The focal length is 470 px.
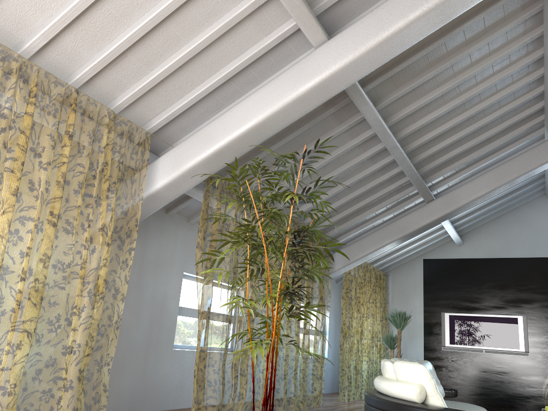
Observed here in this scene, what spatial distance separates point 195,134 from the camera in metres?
4.28

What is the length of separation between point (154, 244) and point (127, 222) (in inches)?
140

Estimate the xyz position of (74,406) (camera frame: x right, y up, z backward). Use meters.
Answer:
(-2.92, -2.93, -6.93)

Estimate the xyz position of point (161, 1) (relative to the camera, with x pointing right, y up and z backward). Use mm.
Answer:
(-804, 1464, -3403)

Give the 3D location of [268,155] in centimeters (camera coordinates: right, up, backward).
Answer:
(-6, 58, -548)

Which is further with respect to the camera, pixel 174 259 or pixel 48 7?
pixel 174 259

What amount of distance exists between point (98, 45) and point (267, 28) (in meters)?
1.34

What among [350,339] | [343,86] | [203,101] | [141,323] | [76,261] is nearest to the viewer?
[343,86]

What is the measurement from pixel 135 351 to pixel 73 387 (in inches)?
127

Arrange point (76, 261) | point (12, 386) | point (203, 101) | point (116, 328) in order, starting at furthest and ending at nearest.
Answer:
1. point (12, 386)
2. point (76, 261)
3. point (116, 328)
4. point (203, 101)

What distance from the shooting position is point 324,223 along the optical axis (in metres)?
7.54

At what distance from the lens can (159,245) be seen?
560 centimetres

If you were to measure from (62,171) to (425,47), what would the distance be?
43.8ft

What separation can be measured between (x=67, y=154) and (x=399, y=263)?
11030 millimetres

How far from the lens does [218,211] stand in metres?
14.5

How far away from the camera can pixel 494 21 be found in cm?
477

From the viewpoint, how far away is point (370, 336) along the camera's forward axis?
818 inches

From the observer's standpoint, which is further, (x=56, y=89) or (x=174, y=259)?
(x=56, y=89)

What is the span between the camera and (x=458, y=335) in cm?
817

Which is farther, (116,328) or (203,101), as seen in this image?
(116,328)

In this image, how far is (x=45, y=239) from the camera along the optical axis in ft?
47.1

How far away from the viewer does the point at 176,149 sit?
4337 mm

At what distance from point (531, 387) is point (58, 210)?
43.1ft
